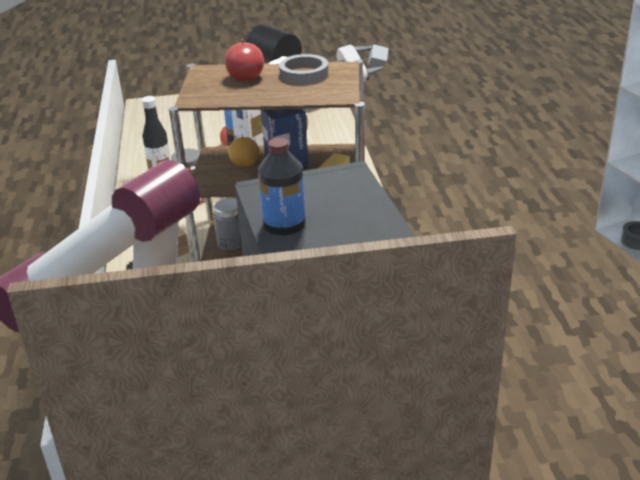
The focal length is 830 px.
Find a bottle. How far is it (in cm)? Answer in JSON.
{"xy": [281, 190], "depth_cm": 128.8}
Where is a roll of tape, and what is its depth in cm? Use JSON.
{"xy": [303, 75], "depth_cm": 161.1}
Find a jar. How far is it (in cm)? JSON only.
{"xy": [227, 225], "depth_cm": 178.0}
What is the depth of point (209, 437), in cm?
126.2
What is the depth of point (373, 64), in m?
2.480
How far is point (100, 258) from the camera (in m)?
1.304
